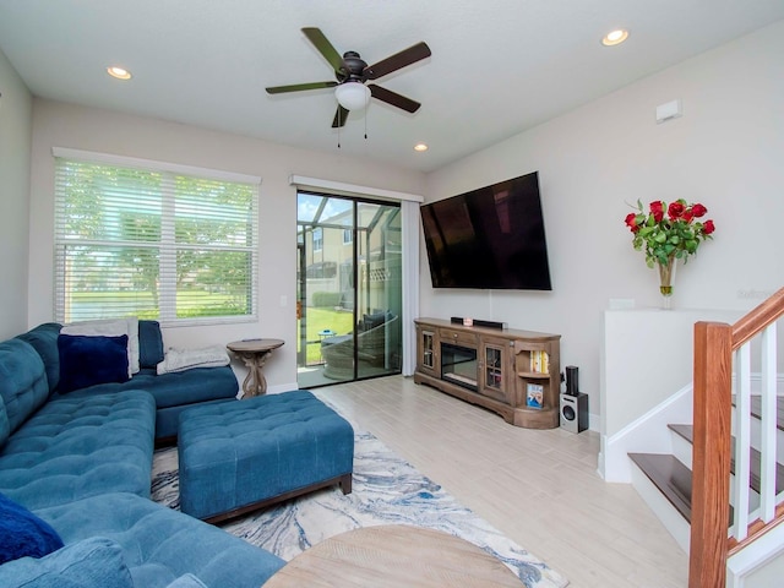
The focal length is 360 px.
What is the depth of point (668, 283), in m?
2.510
